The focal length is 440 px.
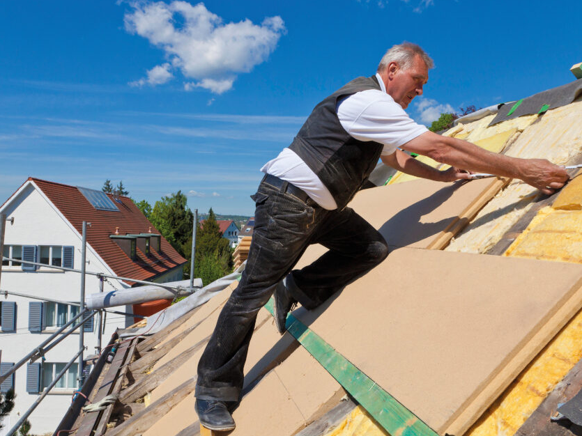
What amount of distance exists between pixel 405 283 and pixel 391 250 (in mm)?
547

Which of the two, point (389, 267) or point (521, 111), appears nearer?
point (389, 267)

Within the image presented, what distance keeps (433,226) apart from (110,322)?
1836 cm

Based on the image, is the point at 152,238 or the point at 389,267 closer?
the point at 389,267

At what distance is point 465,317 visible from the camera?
56.9 inches

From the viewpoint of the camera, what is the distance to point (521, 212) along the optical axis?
83.8 inches

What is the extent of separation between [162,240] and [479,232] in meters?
26.4

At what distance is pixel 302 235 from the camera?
2.06 metres

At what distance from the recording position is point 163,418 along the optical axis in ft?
7.79

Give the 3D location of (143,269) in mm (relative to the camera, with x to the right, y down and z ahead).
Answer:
(-6980, 2461, 20866)

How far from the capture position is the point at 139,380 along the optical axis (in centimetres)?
338

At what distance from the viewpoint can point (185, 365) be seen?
304 centimetres

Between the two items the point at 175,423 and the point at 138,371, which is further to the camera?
the point at 138,371

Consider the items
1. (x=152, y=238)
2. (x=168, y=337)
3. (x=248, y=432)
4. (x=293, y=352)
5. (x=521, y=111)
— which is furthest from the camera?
(x=152, y=238)

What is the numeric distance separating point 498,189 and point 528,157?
0.99ft

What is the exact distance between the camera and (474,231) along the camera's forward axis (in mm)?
2263

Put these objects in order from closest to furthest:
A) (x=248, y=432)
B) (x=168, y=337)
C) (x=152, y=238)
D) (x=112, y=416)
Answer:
(x=248, y=432)
(x=112, y=416)
(x=168, y=337)
(x=152, y=238)

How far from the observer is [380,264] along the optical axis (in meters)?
2.34

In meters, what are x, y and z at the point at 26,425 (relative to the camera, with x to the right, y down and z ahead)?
(-4.93, 3.88, 8.16)

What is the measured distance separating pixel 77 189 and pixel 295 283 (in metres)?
21.4

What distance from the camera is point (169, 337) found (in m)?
4.45

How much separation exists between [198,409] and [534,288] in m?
1.47

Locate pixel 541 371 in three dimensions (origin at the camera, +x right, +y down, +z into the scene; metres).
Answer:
(0.67, 0.41, 1.20)
